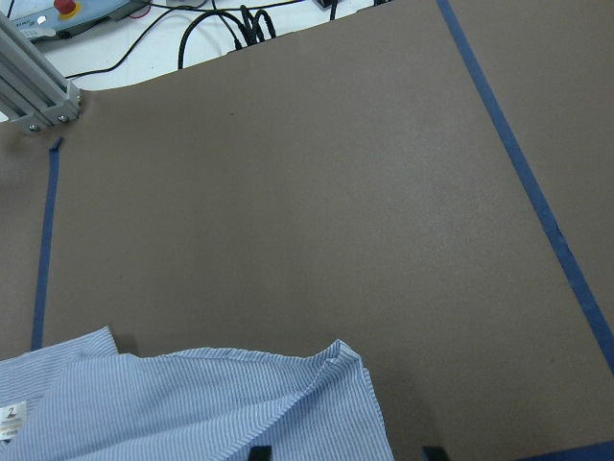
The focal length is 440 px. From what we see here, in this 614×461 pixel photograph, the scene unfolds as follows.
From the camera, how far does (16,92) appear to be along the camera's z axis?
41.0cm

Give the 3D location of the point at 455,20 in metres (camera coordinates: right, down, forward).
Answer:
(0.133, -0.188, 0.401)

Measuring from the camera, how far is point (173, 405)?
11.99 inches

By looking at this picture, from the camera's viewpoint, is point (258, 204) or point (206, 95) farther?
point (206, 95)

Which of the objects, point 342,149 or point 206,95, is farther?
point 206,95

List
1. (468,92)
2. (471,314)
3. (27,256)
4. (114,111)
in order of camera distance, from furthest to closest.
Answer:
1. (114,111)
2. (27,256)
3. (468,92)
4. (471,314)

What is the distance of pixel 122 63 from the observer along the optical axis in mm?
648

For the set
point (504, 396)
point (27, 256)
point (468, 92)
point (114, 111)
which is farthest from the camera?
point (114, 111)

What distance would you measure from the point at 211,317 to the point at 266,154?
145 millimetres

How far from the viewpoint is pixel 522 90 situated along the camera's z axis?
0.354 meters

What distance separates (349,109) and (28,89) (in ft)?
0.980

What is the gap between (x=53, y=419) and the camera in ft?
1.040

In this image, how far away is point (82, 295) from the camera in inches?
14.29

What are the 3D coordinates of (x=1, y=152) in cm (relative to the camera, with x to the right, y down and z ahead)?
(-31.9, -8.0, 45.9)

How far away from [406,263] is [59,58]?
0.657 metres

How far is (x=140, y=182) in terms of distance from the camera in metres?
0.400

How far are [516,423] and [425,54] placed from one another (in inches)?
11.79

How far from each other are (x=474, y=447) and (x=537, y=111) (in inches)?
9.72

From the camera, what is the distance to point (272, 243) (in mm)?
343

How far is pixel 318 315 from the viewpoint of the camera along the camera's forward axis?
312mm

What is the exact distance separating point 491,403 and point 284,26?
52.6 cm

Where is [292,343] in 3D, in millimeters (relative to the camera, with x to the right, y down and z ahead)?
(-11, 79, 308)

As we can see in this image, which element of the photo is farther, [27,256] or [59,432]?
[27,256]
